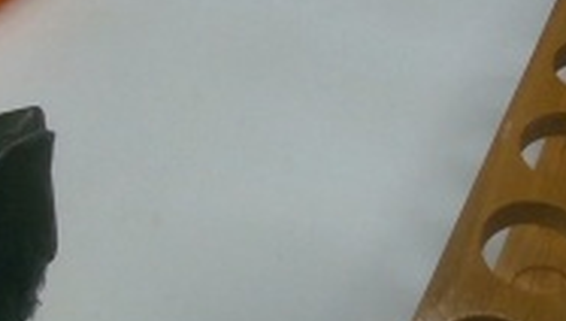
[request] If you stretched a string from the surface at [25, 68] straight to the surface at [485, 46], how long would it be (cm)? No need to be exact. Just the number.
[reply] 25
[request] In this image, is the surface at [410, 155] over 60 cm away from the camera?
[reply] nope
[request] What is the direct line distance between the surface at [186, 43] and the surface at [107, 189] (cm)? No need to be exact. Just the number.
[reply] 10
